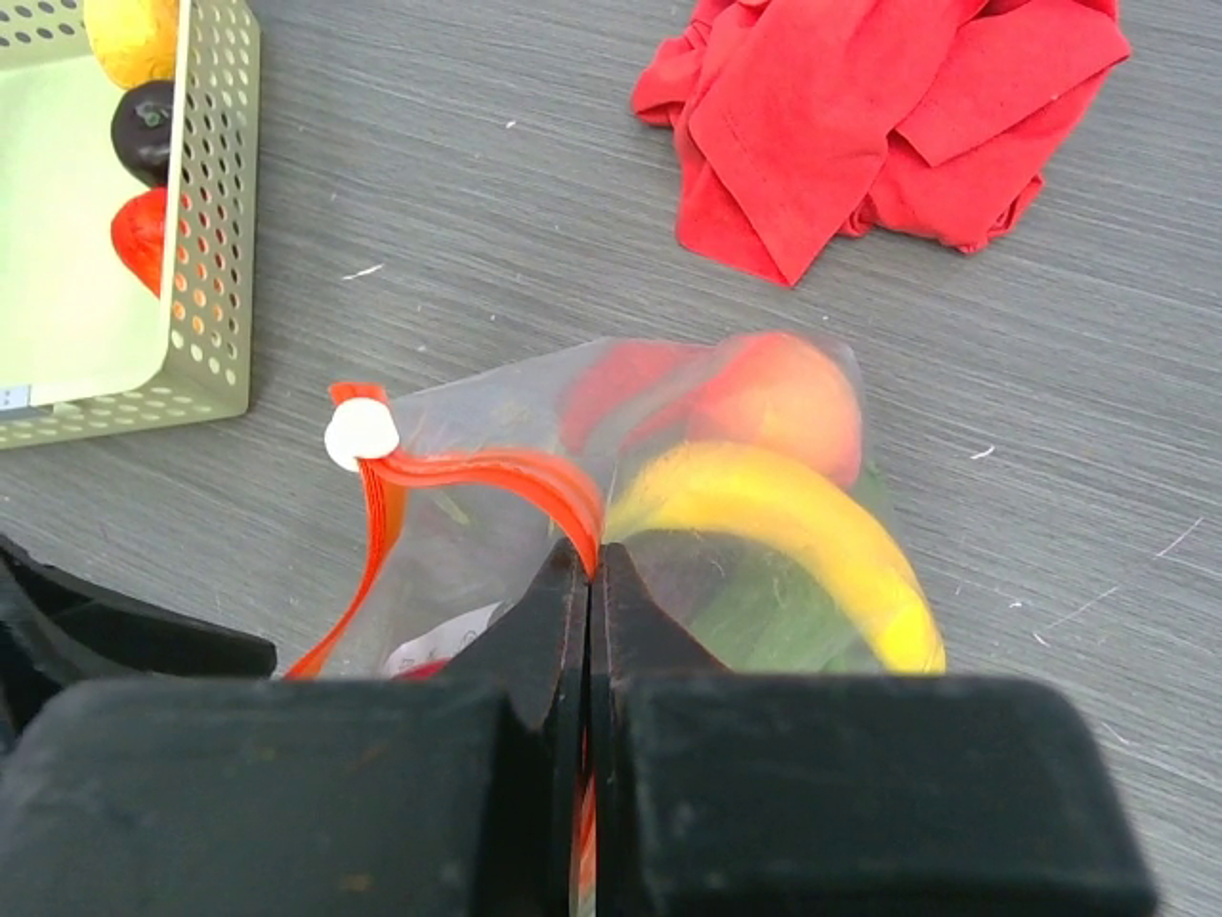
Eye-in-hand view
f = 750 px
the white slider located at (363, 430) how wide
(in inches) 0.6 in
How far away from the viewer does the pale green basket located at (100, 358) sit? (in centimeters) 42.7 cm
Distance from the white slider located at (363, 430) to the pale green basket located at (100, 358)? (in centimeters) 35.4 cm
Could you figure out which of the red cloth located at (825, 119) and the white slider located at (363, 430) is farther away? the red cloth
